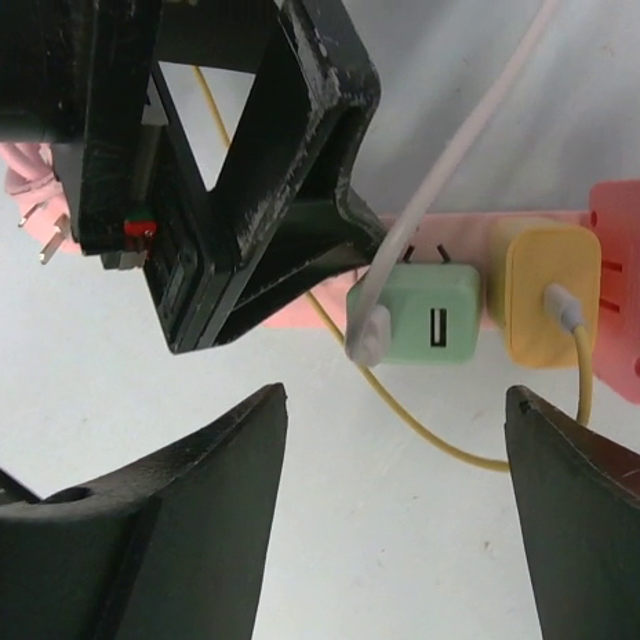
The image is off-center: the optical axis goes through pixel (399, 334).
> xyz of the yellow plug relative to the camera, in cm, axes x right, y up, z backward.
(4.2, 2.2, -15.6)
> Using the camera axes x right, y up, z backward, what are the x, y, z coordinates of the green charger in cm?
(1.1, 0.9, -16.3)
